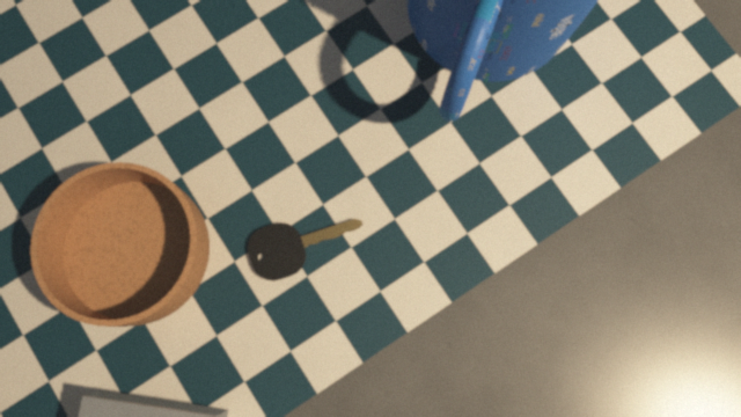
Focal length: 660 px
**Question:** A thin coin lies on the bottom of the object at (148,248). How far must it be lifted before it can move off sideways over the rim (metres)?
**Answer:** 0.026m.

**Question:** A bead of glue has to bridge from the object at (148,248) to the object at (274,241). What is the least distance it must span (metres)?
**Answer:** 0.019m.

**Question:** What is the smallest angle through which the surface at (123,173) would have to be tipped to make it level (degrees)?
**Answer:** 88°.

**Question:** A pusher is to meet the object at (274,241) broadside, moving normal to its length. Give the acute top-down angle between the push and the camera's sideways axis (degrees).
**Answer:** 71°.

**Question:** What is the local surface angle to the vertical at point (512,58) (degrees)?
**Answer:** 2°.

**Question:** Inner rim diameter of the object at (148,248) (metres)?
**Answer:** 0.070m.

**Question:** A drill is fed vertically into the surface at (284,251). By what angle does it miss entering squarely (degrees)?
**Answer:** 0°.

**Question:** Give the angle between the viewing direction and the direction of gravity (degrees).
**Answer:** 11°.

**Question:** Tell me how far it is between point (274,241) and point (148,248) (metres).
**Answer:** 0.063m.

